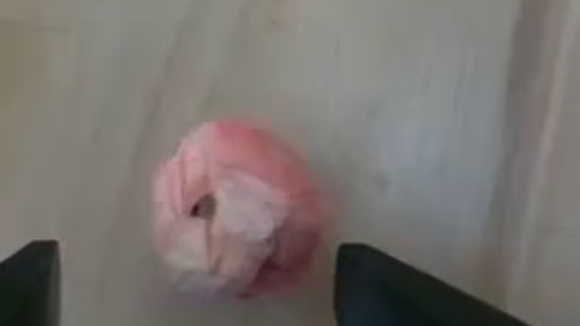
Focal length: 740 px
Query: Find the depth of point (x=440, y=261).
Result: 126 millimeters
Query: distance from point (x=474, y=157) to point (x=137, y=125)?
Result: 55 millimeters
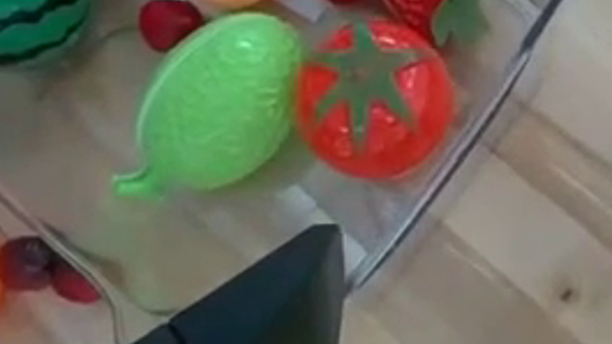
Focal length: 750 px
Query: Find the depth of point (x=460, y=197).
Result: 279 millimeters
Query: distance from point (x=162, y=174) to point (x=460, y=197)?
Result: 108 millimeters
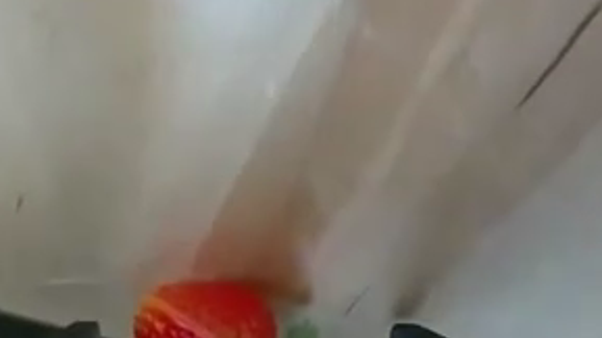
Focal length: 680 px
Query: Find the depth of point (x=282, y=59).
Result: 75 millimeters
Query: distance from point (x=286, y=11) to point (x=228, y=151)?
Result: 21 millimeters
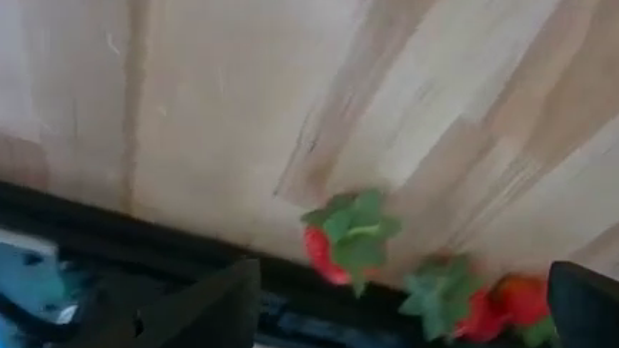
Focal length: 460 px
Query: Find the depth of point (x=30, y=22).
Result: 152 millimeters
Query: distance from point (x=46, y=221) to point (x=62, y=6)?
Result: 104 millimeters
